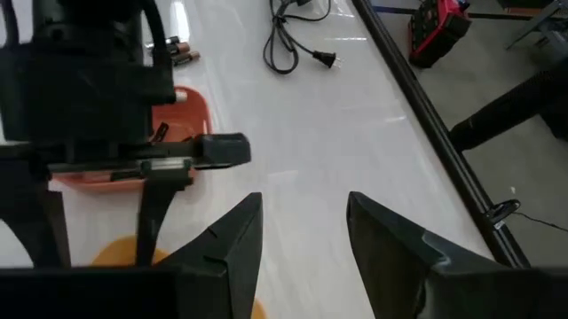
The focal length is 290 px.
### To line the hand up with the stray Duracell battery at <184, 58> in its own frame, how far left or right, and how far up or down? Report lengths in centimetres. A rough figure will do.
15 cm left; 5 cm up

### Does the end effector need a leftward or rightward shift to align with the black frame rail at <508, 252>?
right

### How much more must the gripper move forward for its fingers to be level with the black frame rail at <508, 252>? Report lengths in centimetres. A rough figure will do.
24 cm

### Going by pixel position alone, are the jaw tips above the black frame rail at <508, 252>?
yep

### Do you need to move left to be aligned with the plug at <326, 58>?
nope

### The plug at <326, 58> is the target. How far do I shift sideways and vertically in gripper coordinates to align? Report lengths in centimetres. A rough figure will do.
6 cm right; 5 cm up

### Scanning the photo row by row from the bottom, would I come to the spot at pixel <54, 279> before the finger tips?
yep

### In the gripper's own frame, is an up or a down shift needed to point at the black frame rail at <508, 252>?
down

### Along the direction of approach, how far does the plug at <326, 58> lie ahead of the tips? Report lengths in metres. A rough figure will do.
0.41 m

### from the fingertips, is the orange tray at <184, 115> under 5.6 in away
nope

